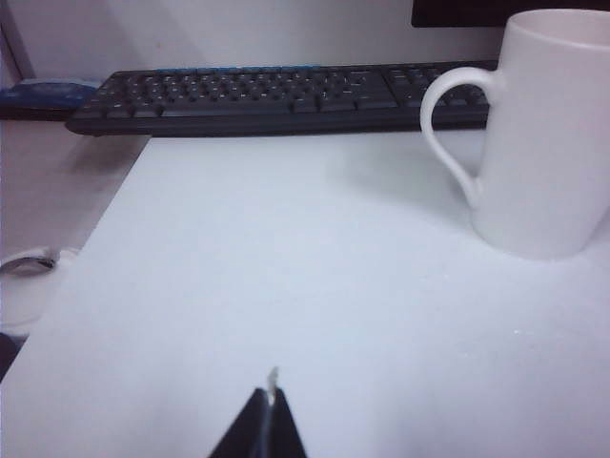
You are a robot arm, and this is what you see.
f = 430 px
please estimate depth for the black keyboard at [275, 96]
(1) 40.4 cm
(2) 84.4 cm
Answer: 1
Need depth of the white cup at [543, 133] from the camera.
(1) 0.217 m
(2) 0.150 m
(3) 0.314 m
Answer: 1
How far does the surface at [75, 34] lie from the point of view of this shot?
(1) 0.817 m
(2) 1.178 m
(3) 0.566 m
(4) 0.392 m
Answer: 3
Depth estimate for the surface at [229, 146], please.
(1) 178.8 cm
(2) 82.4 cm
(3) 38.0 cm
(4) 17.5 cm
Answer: 3
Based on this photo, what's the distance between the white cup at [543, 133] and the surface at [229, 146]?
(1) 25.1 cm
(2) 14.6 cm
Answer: 1
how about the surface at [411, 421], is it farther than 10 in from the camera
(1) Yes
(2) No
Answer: 2
